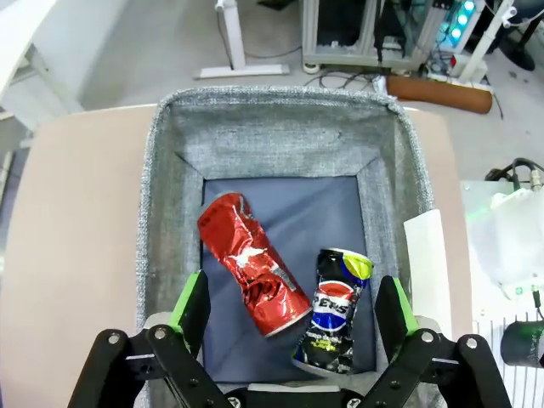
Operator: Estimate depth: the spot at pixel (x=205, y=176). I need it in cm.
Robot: Roughly 31.9 centimeters.
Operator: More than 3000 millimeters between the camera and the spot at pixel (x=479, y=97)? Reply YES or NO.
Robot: NO.
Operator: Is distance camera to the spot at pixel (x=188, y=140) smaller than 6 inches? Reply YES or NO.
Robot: NO.
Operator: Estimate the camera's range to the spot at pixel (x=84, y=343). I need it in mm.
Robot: Roughly 266 millimeters.
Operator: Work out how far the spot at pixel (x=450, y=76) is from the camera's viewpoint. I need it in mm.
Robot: Roughly 1669 millimeters.
